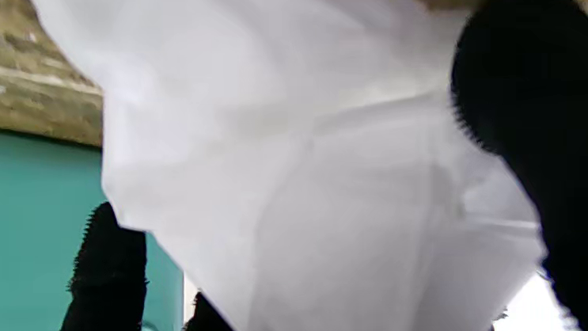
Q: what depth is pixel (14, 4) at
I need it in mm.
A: 91 mm
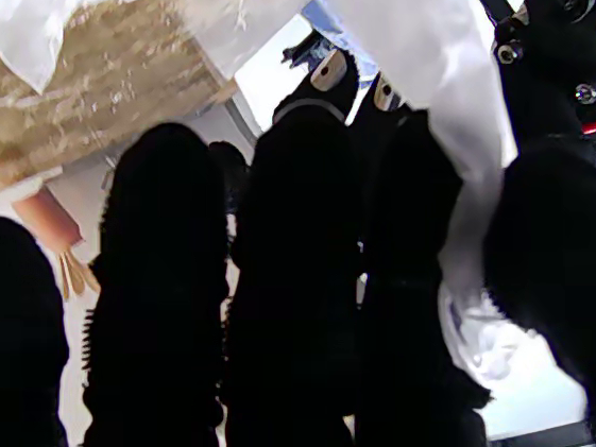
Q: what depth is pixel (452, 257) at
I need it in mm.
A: 101 mm
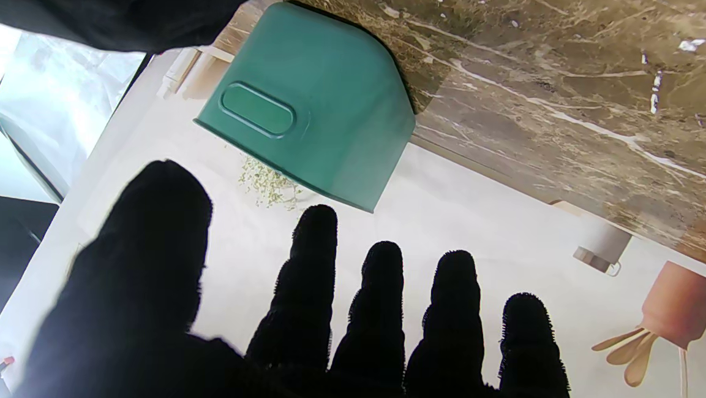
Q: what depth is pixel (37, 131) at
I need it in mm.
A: 1727 mm
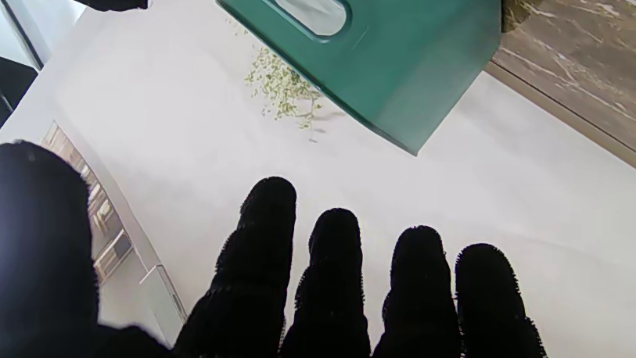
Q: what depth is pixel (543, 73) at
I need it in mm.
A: 439 mm
